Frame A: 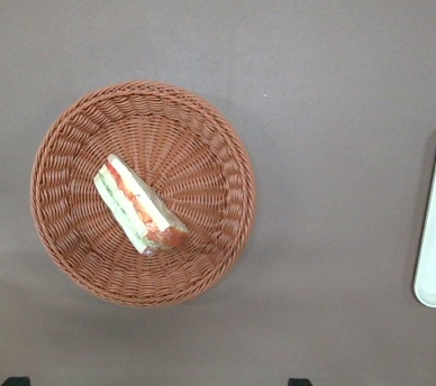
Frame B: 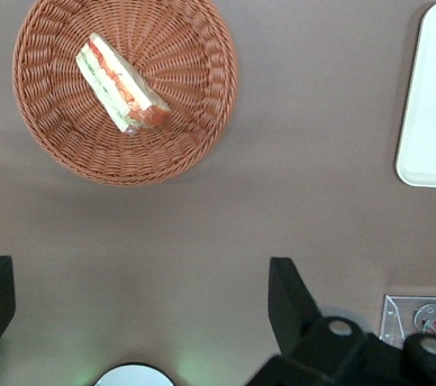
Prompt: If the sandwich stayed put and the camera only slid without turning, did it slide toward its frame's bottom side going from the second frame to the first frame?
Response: no

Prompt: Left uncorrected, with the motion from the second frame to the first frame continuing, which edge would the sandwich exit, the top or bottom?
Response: bottom

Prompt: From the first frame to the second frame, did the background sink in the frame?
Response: no

